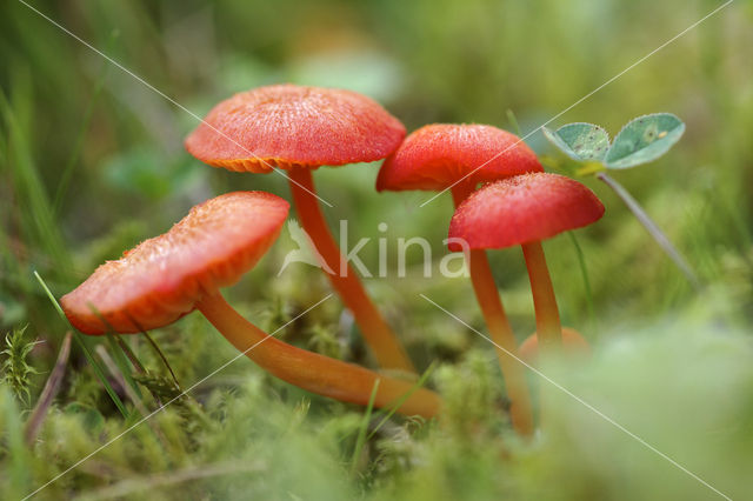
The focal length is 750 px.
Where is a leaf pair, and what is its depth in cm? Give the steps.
Pixel: (625, 144)
Edge pixels: (550, 141), (681, 135)
Apparent size = √((681 - 550)² + (141 - 135)²) = 131 px
Real size ≈ 1.7 cm
Depth = focal length × real size / apparent size = 750 × 1.7 / 131 = 9.7 cm
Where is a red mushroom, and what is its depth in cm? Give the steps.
Pixel: (198, 284)
Edge pixels: (124, 255), (438, 400)
Apparent size = √((438 - 124)² + (400 - 255)²) = 346 px
Real size ≈ 4.0 cm
Depth = focal length × real size / apparent size = 750 × 4.0 / 346 = 8.7 cm
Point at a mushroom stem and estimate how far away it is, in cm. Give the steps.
Pixel: (499, 332)
Edge pixels: (457, 186), (530, 433)
Apparent size = √((530 - 457)² + (433 - 186)²) = 258 px
Real size ≈ 3.6 cm
Depth = focal length × real size / apparent size = 750 × 3.6 / 258 = 10.5 cm
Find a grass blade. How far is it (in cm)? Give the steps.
Pixel: (86, 352)
Edge pixels: (35, 272), (127, 418)
Apparent size = √((127 - 35)² + (418 - 272)²) = 173 px
Real size ≈ 2.1 cm
Depth = focal length × real size / apparent size = 750 × 2.1 / 173 = 9.1 cm
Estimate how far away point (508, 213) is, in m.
0.085
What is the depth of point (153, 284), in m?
0.084
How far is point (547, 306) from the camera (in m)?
0.095
